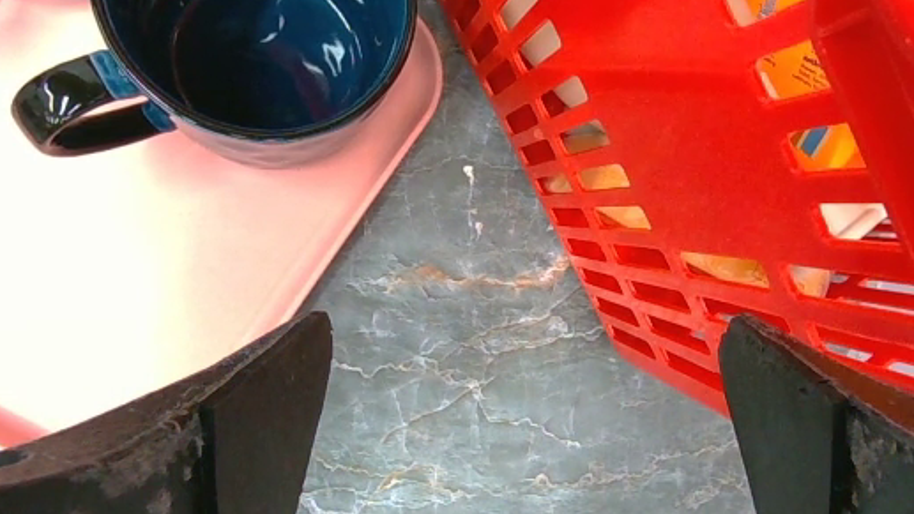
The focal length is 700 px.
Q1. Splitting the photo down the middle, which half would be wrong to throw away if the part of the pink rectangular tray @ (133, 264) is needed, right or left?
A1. Left

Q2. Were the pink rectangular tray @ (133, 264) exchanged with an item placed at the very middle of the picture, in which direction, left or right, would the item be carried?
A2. Left

